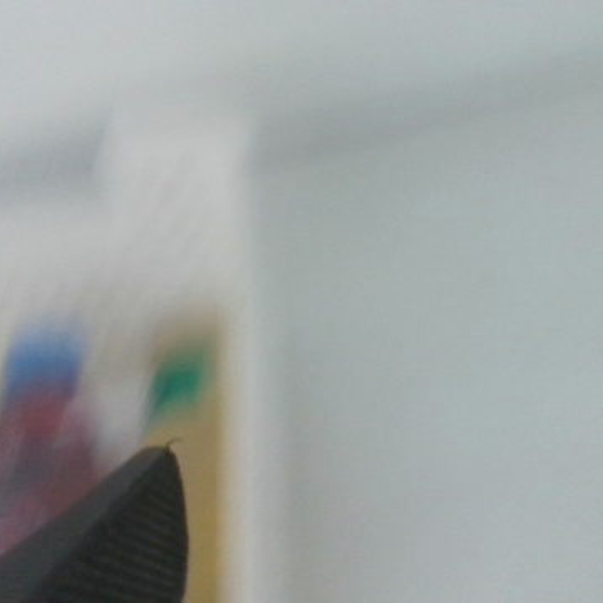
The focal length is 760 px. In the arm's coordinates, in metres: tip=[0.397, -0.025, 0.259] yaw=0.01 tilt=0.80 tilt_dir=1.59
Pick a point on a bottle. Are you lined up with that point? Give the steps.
Bottle: at (30, 474)
Going straight down, the gripper lands at: (418, 601)
Error right in the image ~ -0.157 m
Error up in the image ~ 0.049 m
Image right, in the arm's axes = (cos(yaw), sin(yaw)) = (cos(0.01), sin(0.01)) = (1.000, 0.010)
Image up, in the arm's axes = (-sin(yaw), cos(yaw)) = (-0.010, 1.000)
Move = error right * image right + error up * image up = -0.157 * (1.000, 0.010) + 0.049 * (-0.010, 1.000) = (-0.157, 0.047) m
New position = tip + move = (0.397, -0.025) + (-0.157, 0.047) = (0.240, 0.022) m
Distance to move = sqrt((-0.157)**2 + 0.047**2) = 0.164 m
Lined up (within 0.02 m)? 0.164 >= 0.02, so no
